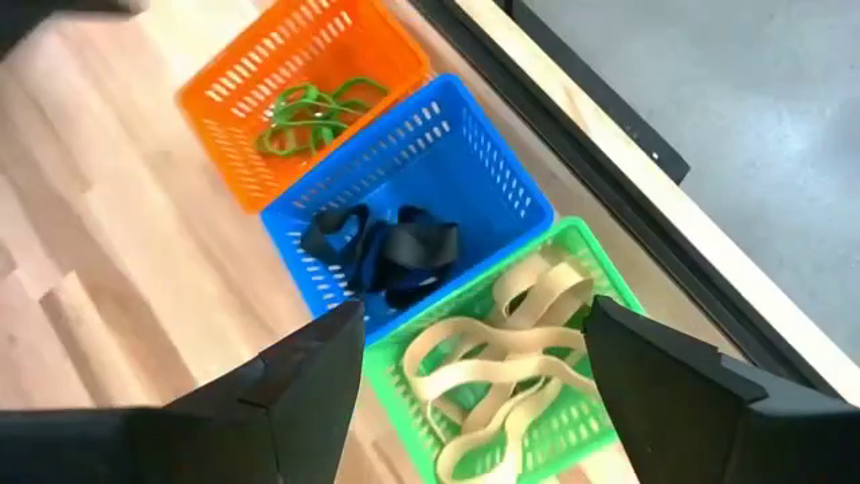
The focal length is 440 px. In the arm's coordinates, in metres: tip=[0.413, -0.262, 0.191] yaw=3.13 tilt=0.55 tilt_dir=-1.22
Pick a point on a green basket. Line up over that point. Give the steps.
Green basket: at (518, 356)
Spot straight below the gripper: (512, 313)
Offset right in the image ≈ 0.002 m
Offset up in the image ≈ -0.026 m
Image right, in the arm's axes = (cos(yaw), sin(yaw)) = (cos(3.13), sin(3.13)) = (-1.000, 0.012)
Image up, in the arm's axes = (-sin(yaw), cos(yaw)) = (-0.012, -1.000)
Move = offset right × image right + offset up × image up = 0.002 × (-1.000, 0.012) + (-0.026) × (-0.012, -1.000) = (-0.002, 0.026) m
New position = tip + move = (0.413, -0.262) + (-0.002, 0.026) = (0.411, -0.236) m
Length of the move = √((-0.002)² + 0.026²) = 0.026 m
Lined up already (within 0.02 m)? 0.026 ≥ 0.02, so no
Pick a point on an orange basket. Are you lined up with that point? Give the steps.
Orange basket: at (303, 82)
Spot straight below the gripper: (512, 313)
Offset right in the image ≈ -0.161 m
Offset up in the image ≈ 0.179 m
Image right, in the arm's axes = (cos(yaw), sin(yaw)) = (cos(3.13), sin(3.13)) = (-1.000, 0.012)
Image up, in the arm's axes = (-sin(yaw), cos(yaw)) = (-0.012, -1.000)
Move = offset right × image right + offset up × image up = -0.161 × (-1.000, 0.012) + 0.179 × (-0.012, -1.000) = (0.159, -0.181) m
New position = tip + move = (0.413, -0.262) + (0.159, -0.181) = (0.572, -0.443) m
Length of the move = √(0.159² + (-0.181)²) = 0.241 m
Lined up (within 0.02 m)? 0.241 ≥ 0.02, so no
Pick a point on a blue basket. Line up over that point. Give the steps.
Blue basket: at (409, 214)
Spot straight below the gripper: (512, 313)
Offset right in the image ≈ -0.071 m
Offset up in the image ≈ 0.068 m
Image right, in the arm's axes = (cos(yaw), sin(yaw)) = (cos(3.13), sin(3.13)) = (-1.000, 0.012)
Image up, in the arm's axes = (-sin(yaw), cos(yaw)) = (-0.012, -1.000)
Move = offset right × image right + offset up × image up = -0.071 × (-1.000, 0.012) + 0.068 × (-0.012, -1.000) = (0.070, -0.069) m
New position = tip + move = (0.413, -0.262) + (0.070, -0.069) = (0.483, -0.331) m
Length of the move = √(0.070² + (-0.069)²) = 0.098 m
Lined up already (within 0.02 m)? 0.098 ≥ 0.02, so no
